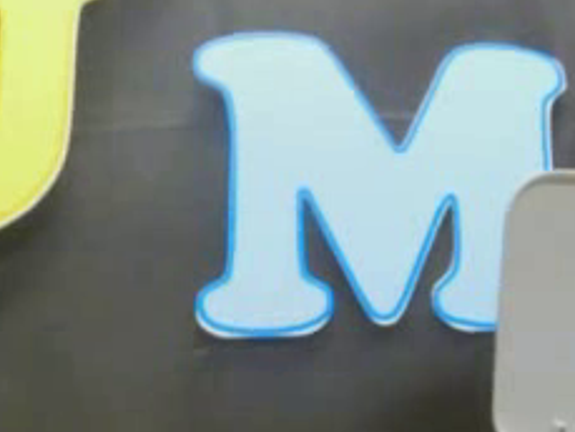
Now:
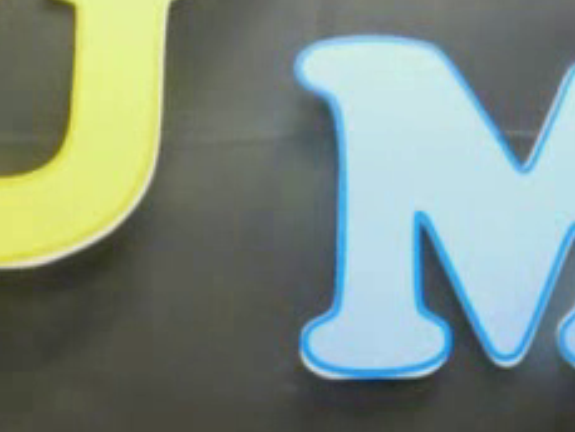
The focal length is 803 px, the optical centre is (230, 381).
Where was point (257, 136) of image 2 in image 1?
[160, 124]
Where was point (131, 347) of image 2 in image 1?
[45, 314]
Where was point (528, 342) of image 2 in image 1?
[405, 303]
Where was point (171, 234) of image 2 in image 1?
[83, 212]
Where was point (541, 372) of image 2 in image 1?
[417, 330]
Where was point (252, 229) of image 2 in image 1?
[155, 206]
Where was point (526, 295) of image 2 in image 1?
[402, 260]
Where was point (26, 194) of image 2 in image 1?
out of view
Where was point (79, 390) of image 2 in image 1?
out of view
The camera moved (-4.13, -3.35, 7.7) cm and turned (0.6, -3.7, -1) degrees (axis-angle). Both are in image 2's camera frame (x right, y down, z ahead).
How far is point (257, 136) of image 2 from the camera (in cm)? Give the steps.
In image 1: (160, 124)
Lens distortion: too large to triangulate
Estimated depth ≈ 65.8 cm
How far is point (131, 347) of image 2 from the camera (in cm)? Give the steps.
In image 1: (45, 314)
Lens distortion: too large to triangulate
Estimated depth ≈ 66.2 cm
